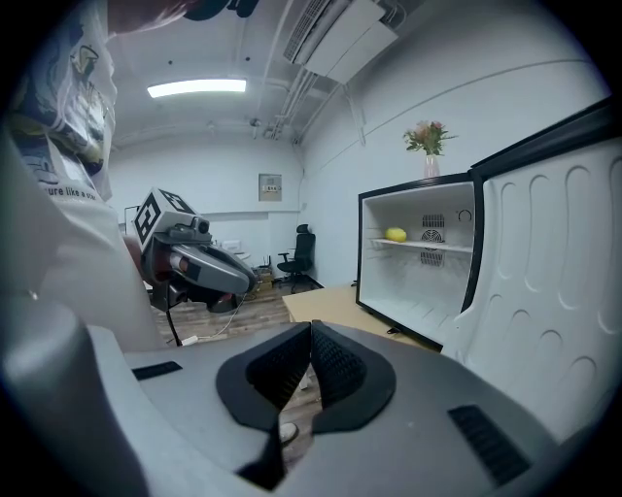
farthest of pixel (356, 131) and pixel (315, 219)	pixel (315, 219)
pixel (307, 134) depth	243 centimeters
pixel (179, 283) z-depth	15 centimeters
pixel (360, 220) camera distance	55 centimeters
